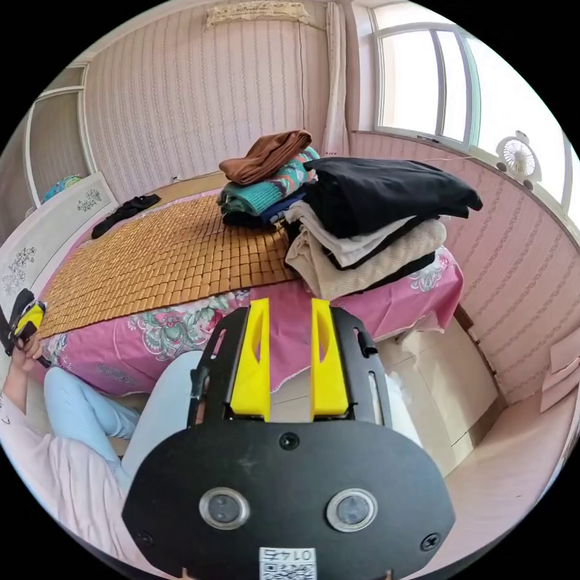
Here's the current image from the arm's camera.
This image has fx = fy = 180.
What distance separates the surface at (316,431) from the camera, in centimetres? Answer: 4.3
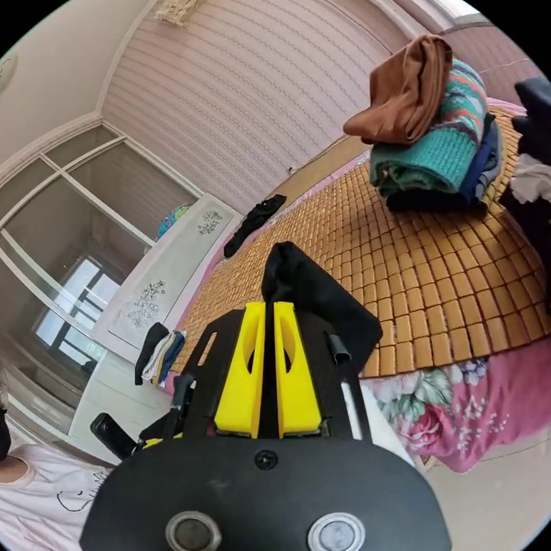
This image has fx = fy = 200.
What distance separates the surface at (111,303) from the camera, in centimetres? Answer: 131.0
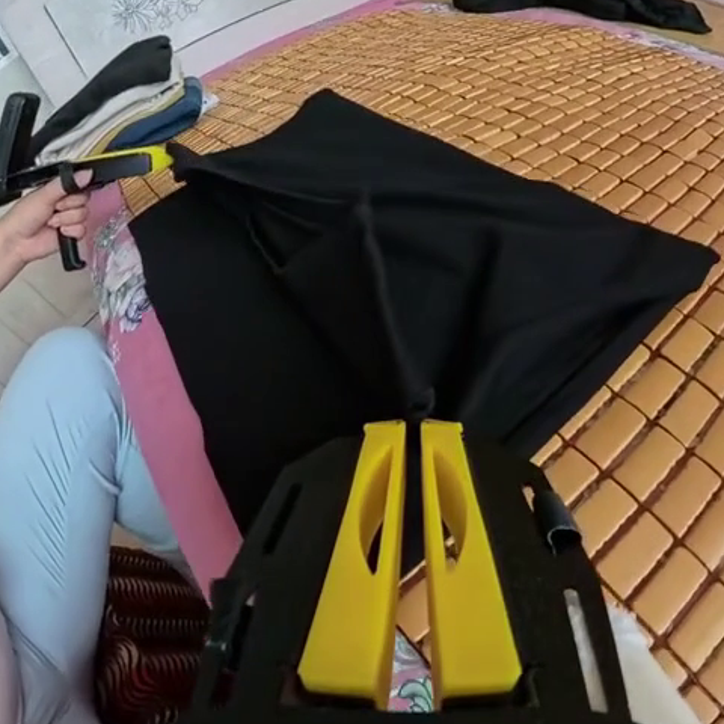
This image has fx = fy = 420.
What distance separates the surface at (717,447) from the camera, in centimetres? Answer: 20.8
